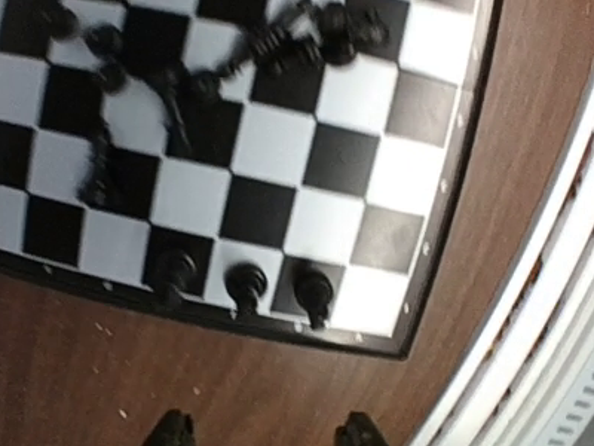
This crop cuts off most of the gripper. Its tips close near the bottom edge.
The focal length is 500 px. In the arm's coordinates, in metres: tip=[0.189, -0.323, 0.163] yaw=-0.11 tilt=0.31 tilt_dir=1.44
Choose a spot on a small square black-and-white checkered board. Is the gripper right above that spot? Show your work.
Small square black-and-white checkered board: at (327, 168)
Where the gripper would land: (264, 256)
Offset right in the image ~ 0.028 m
Offset up in the image ~ 0.040 m
Image right, in the arm's axes = (cos(yaw), sin(yaw)) = (cos(-0.11), sin(-0.11)) = (0.994, -0.110)
Image up, in the arm's axes = (-sin(yaw), cos(yaw)) = (0.110, 0.994)
Move = offset right * image right + offset up * image up = 0.028 * (0.994, -0.110) + 0.040 * (0.110, 0.994) = (0.032, 0.037) m
New position = tip + move = (0.189, -0.323) + (0.032, 0.037) = (0.221, -0.286) m
Length of the move = sqrt(0.032**2 + 0.037**2) = 0.049 m
Lined up (within 0.02 m)? 0.049 >= 0.02, so no
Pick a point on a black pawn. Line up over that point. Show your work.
Black pawn: at (244, 280)
Where the gripper would land: (264, 256)
Offset right in the image ~ -0.009 m
Offset up in the image ~ -0.009 m
Image right, in the arm's axes = (cos(yaw), sin(yaw)) = (cos(-0.11), sin(-0.11)) = (0.994, -0.110)
Image up, in the arm's axes = (-sin(yaw), cos(yaw)) = (0.110, 0.994)
Move = offset right * image right + offset up * image up = -0.009 * (0.994, -0.110) + (-0.009) * (0.110, 0.994) = (-0.010, -0.008) m
New position = tip + move = (0.189, -0.323) + (-0.010, -0.008) = (0.179, -0.331) m
Length of the move = sqrt((-0.010)**2 + (-0.008)**2) = 0.013 m
Lined up already (within 0.02 m)? 0.013 < 0.02, so yes
